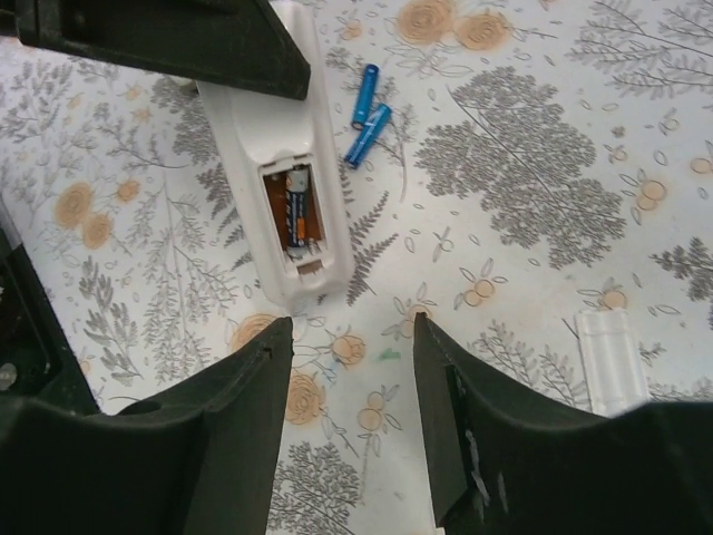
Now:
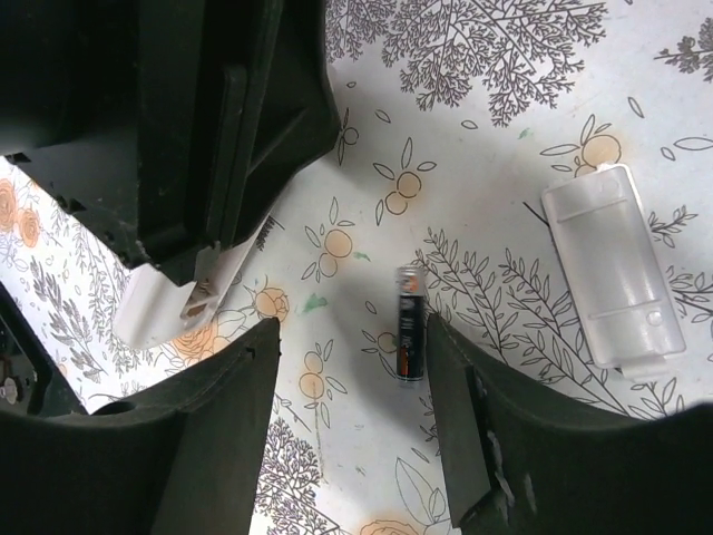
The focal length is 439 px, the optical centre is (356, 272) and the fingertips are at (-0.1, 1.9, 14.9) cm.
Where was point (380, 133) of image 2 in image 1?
[470, 249]
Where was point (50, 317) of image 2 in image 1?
[89, 314]
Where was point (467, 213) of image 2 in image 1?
[523, 316]
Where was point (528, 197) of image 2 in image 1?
[566, 316]
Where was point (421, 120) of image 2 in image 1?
[501, 250]
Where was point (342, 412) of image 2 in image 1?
[393, 445]
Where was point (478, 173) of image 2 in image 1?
[535, 293]
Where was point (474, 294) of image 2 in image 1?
[519, 371]
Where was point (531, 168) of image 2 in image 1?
[571, 299]
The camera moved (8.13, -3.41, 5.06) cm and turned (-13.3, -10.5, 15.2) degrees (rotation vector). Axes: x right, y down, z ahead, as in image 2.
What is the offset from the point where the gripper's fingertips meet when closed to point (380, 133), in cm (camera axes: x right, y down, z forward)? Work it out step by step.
Same point in image 1: (470, 249)
Lens distortion: small
With the camera's turn undone = (470, 249) rotated by (13.3, 10.5, -15.2) degrees = (543, 94)
Shift in x = 543 - 380 = 163 px
Pixels from centre = 543 - 356 = 187 px
Depth = (focal length * move right - pixels from centre * move ahead) / shift = (439 * 8.13 - 187 * 5.06) / 163 = (3569.07 - 946.22) / 163 = 2622.85 / 163 = 16.1 cm
Right of the camera = (x - centre x) * depth / focal length = (380 - 356) * 16.1 / 439 = 0.9 cm
Down from the camera = (y - centre y) * depth / focal length = (133 - 272) * 16.1 / 439 = -5.1 cm
Offset = (right, down, depth) - fingertips = (0.9, -5.1, 16.1) - (-0.1, 1.9, 14.9) = (1.0, -7.0, 1.2) cm
If I closed now, would that point be between the fingertips? no
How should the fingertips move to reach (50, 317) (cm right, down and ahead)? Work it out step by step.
Same point in image 1: (89, 314)
Lens distortion: small
With the camera's turn undone = (89, 314) rotated by (13.3, 10.5, -15.2) degrees = (196, 266)
Shift in x = 196 - 50 = 146 px
Pixels from centre = 196 - 356 = -160 px
Depth = (focal length * move right - pixels from centre * move ahead) / shift = (439 * 8.13 - (-160) * 5.06) / 146 = (3569.07 - (-809.6)) / 146 = 4378.67 / 146 = 30.0 cm
Right of the camera ≈ -21.2 cm
Down from the camera ≈ 3.1 cm
Offset = (right, down, depth) - fingertips = (-21.2, 3.1, 30.0) - (-0.1, 1.9, 14.9) = (-21.1, 1.2, 15.1) cm
If I closed now, would that point be between the fingertips? no
